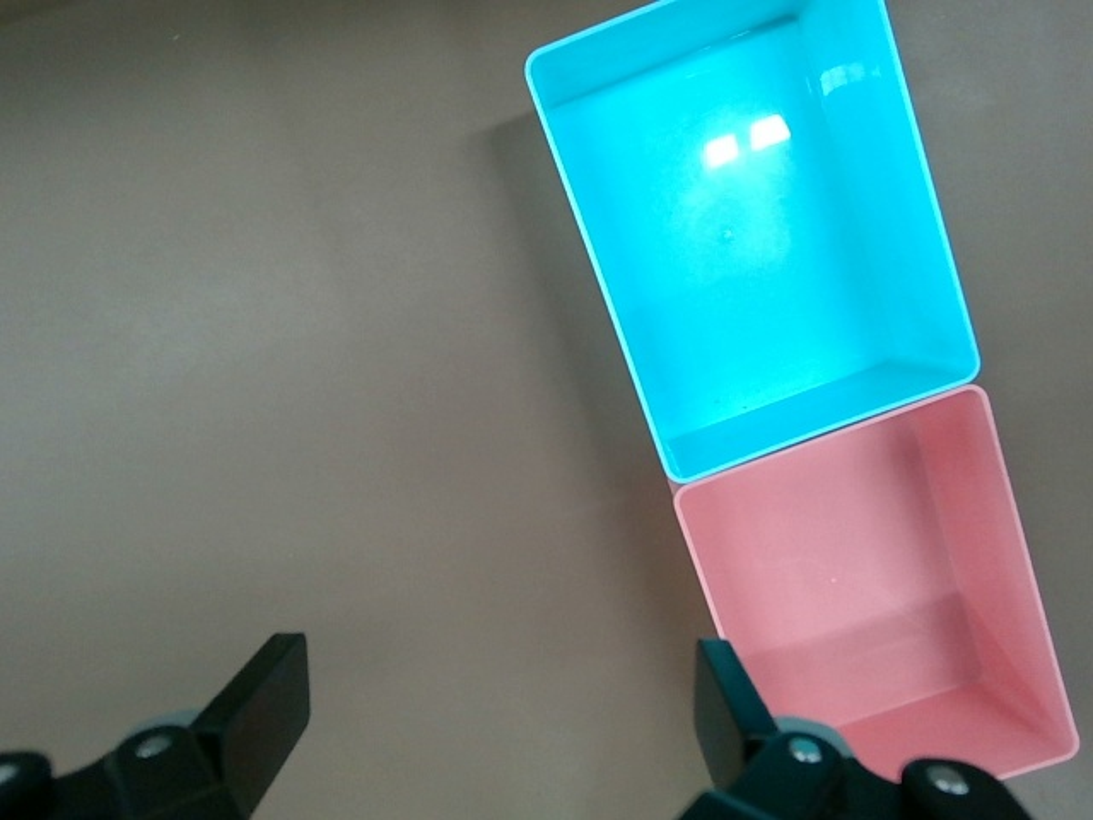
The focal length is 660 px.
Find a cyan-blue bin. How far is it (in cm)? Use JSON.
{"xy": [735, 137], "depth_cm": 55.3}
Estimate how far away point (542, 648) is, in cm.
61.7
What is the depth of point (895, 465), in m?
0.59
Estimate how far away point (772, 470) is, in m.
0.59
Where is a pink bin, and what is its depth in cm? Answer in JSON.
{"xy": [859, 554], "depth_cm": 60.5}
